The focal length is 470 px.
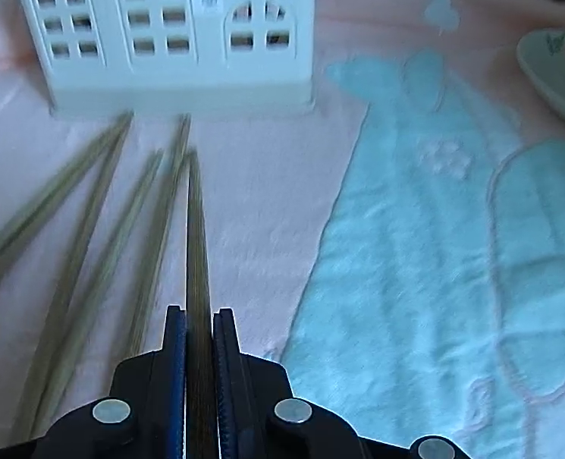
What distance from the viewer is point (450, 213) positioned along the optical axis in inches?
9.52

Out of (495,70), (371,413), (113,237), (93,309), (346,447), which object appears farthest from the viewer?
(495,70)

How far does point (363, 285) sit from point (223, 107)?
157 millimetres

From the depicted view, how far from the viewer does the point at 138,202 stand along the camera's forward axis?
0.239 m

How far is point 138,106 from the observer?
295mm

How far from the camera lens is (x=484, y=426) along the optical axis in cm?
16.1

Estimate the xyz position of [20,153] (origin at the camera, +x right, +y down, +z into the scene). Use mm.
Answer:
(-172, -50, 272)

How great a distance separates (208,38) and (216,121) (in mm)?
56

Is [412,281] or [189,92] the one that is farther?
[189,92]

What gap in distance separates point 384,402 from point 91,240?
0.158m

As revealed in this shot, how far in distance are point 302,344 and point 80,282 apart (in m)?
0.105

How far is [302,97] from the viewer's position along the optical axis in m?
0.302

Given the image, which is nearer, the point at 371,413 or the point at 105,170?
the point at 371,413

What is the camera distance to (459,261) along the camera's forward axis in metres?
0.218

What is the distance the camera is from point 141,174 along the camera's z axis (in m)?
0.258

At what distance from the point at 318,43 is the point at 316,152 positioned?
154mm

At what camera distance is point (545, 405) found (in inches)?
6.48

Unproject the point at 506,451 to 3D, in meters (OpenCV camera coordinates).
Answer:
(0.091, 0.085, 0.153)

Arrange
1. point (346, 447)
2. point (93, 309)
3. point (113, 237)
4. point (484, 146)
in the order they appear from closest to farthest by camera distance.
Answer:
1. point (346, 447)
2. point (93, 309)
3. point (113, 237)
4. point (484, 146)

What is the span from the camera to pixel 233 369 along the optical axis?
0.293ft

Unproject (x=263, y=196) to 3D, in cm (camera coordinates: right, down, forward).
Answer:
(-1.0, -1.8, 24.8)

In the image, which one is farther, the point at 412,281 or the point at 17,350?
the point at 412,281

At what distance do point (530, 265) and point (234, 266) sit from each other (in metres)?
0.150
